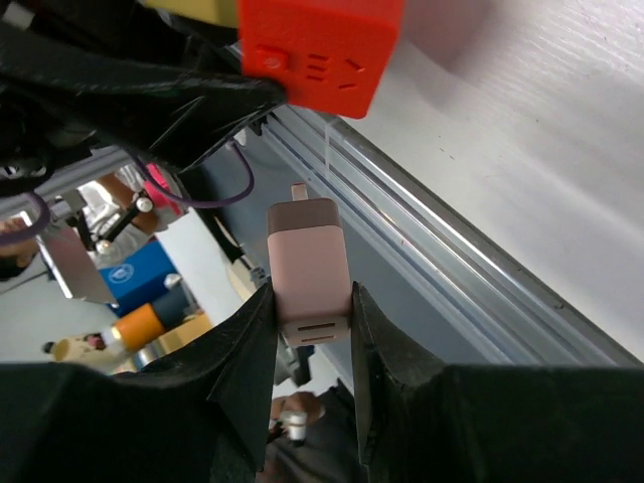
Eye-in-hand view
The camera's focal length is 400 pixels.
Would pixel 200,46 be farther from the viewpoint than pixel 488,196? Yes or no? Answer: Yes.
Camera distance of pixel 392,150? No need to be exact. Answer: Approx. 264 mm.
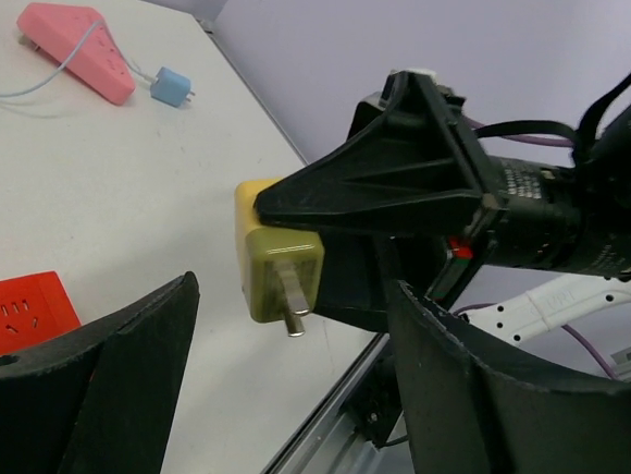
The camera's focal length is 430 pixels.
Would pixel 532,210 be farther from the viewpoint than pixel 518,357? Yes or no? Answer: Yes.
Camera distance of pixel 618,349? No need to be exact. Answer: Approx. 715 mm.
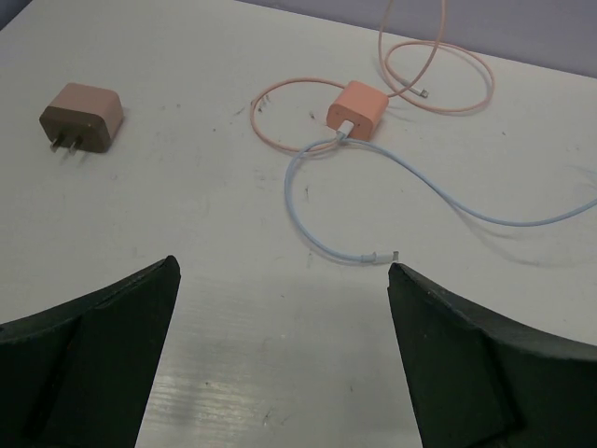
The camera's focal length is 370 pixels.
Would pixel 462,383 be farther from the viewpoint than pixel 375,326? Yes or no? Answer: No.
Camera distance of pixel 57,122? No need to be exact. Answer: Approx. 256 mm.
